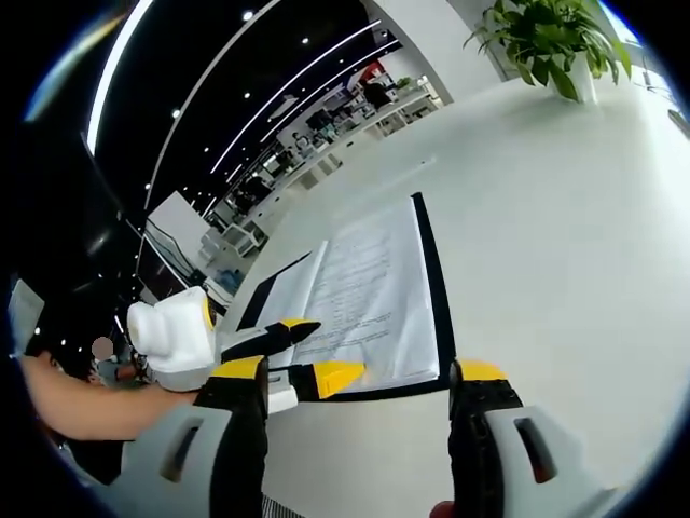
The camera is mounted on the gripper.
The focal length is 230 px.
Q1. What's the camera depth reading for the spot at <416, 87>?
A1. roughly 3403mm

Q2. What's the camera depth reading for the spot at <321, 240>?
A2. roughly 512mm

Q3. What's the camera depth reading for the spot at <537, 365>?
A3. roughly 106mm

Q4. What's the camera depth reading for the spot at <505, 248>?
A4. roughly 189mm

